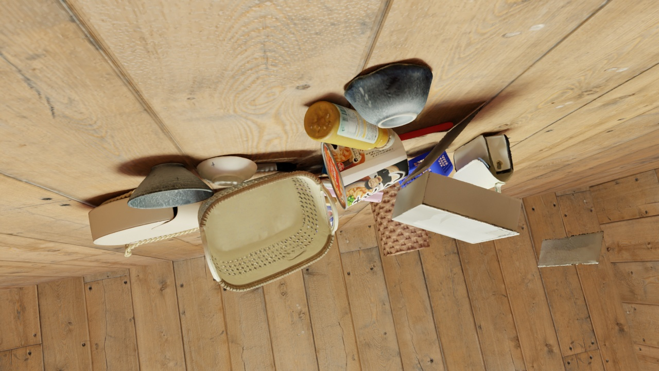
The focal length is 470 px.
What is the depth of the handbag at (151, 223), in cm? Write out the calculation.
Edges: (93, 242), (200, 203)
Physical size: about 23.8 cm
Apparent size = sqrt((200 - 93)^2 + (242 - 203)^2) = 114 px
Depth = focal length * physical size / apparent size = 470 * 23.8 / 114 = 98.1 cm
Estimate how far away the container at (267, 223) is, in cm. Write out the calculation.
Edges: (204, 252), (334, 204)
Physical size: about 25.7 cm
Apparent size = sqrt((334 - 204)^2 + (252 - 204)^2) = 139 px
Depth = focal length * physical size / apparent size = 470 * 25.7 / 139 = 86.9 cm
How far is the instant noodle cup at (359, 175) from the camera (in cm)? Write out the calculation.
Edges: (322, 172), (407, 159)
Physical size: about 14.7 cm
Apparent size = sqrt((407 - 322)^2 + (172 - 159)^2) = 86 px
Depth = focal length * physical size / apparent size = 470 * 14.7 / 86 = 80.3 cm
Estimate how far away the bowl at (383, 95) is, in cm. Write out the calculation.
Edges: (344, 94), (429, 94)
Physical size: about 10.5 cm
Apparent size = 429 - 344 = 85 px
Depth = focal length * physical size / apparent size = 470 * 10.5 / 85 = 58.1 cm
